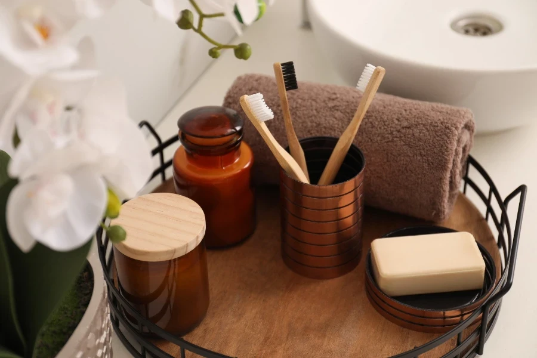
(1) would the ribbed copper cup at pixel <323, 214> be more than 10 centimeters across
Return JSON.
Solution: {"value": false}
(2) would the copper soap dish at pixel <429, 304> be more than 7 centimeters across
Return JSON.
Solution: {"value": true}
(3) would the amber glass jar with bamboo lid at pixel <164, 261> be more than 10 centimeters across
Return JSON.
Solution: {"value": false}
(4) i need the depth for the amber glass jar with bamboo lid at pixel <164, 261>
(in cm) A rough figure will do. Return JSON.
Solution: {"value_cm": 79}
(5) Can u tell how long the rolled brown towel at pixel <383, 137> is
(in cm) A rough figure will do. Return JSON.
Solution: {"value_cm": 25}
